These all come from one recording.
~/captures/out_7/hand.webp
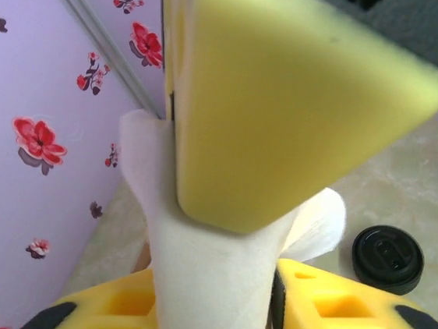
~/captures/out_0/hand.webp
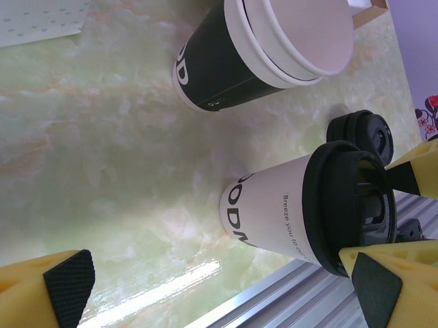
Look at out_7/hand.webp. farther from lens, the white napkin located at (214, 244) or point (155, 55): point (155, 55)
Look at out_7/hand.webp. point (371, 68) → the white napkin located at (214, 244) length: 4.0 cm
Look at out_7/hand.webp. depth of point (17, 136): 56.6 cm
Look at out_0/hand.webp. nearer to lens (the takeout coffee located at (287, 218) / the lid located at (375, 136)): the takeout coffee
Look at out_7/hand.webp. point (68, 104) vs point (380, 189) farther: point (68, 104)
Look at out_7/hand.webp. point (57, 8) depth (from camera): 63.8 cm
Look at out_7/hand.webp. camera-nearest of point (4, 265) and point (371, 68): point (371, 68)
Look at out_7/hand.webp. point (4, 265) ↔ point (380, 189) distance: 66.3 cm
